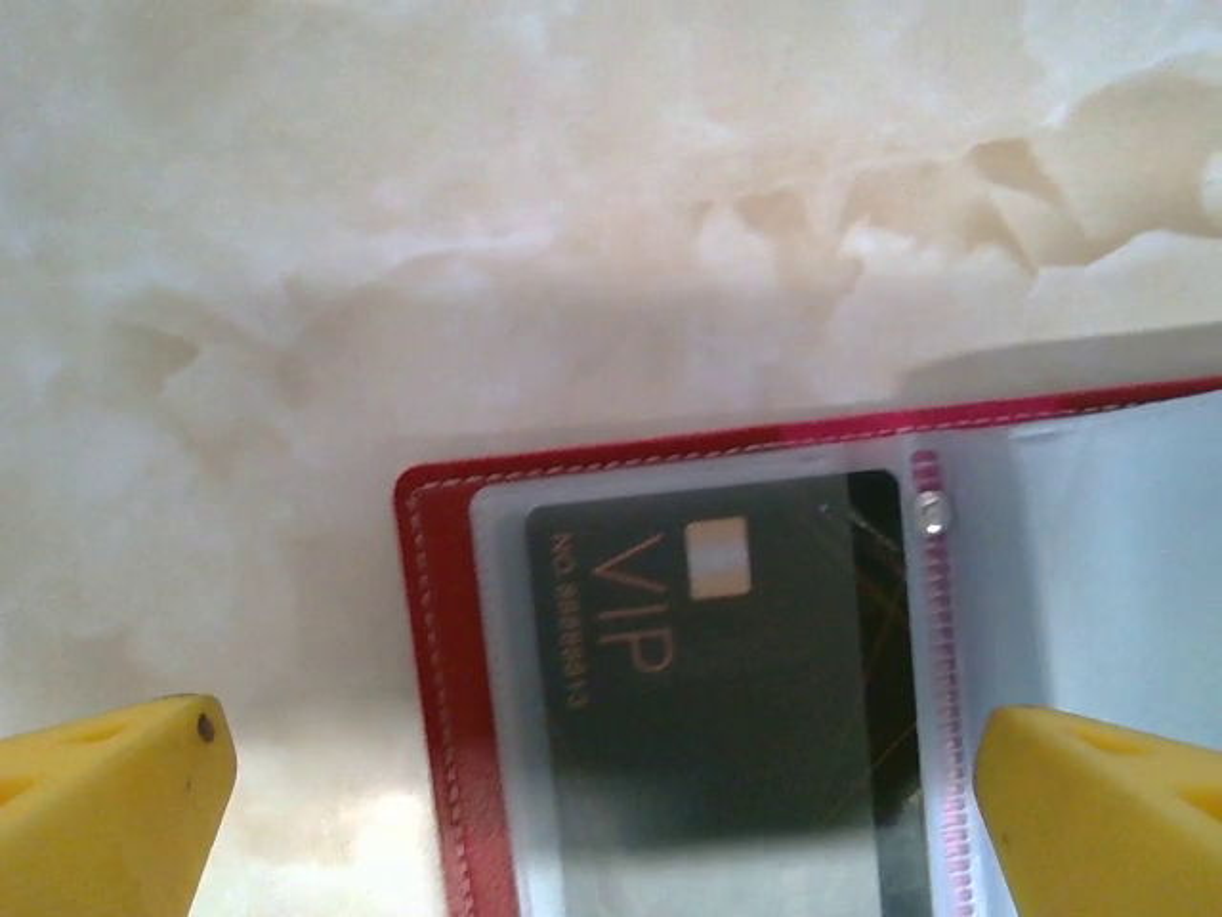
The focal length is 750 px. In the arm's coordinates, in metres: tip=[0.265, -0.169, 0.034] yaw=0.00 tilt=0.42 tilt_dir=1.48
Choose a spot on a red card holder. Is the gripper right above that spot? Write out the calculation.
Red card holder: pixel (434, 495)
Going straight down, the gripper lands at: (599, 687)
Offset right in the image: about -0.026 m
Offset up in the image: about 0.029 m
Image right, in the arm's axes = (cos(yaw), sin(yaw)) = (cos(0.00), sin(0.00)) = (1.000, 0.000)
Image up, in the arm's axes = (-sin(yaw), cos(yaw)) = (0.000, 1.000)
Move = offset right * image right + offset up * image up = -0.026 * (1.000, 0.000) + 0.029 * (0.000, 1.000) = (-0.026, 0.029) m
New position = tip + move = (0.265, -0.169) + (-0.026, 0.029) = (0.239, -0.140) m
Distance to move = sqrt((-0.026)^2 + 0.029^2) = 0.039 m
Lined up (within 0.02 m)? 0.039 >= 0.02, so no
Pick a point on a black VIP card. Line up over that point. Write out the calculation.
Black VIP card: pixel (722, 625)
Going straight down, the gripper lands at: (599, 687)
Offset right in the image: about 0.018 m
Offset up in the image: about 0.010 m
Image right, in the arm's axes = (cos(yaw), sin(yaw)) = (cos(0.00), sin(0.00)) = (1.000, 0.000)
Image up, in the arm's axes = (-sin(yaw), cos(yaw)) = (0.000, 1.000)
Move = offset right * image right + offset up * image up = 0.018 * (1.000, 0.000) + 0.010 * (0.000, 1.000) = (0.018, 0.010) m
New position = tip + move = (0.265, -0.169) + (0.018, 0.010) = (0.283, -0.159) m
Distance to move = sqrt(0.018^2 + 0.010^2) = 0.021 m
Already lined up (within 0.02 m)? 0.021 >= 0.02, so no
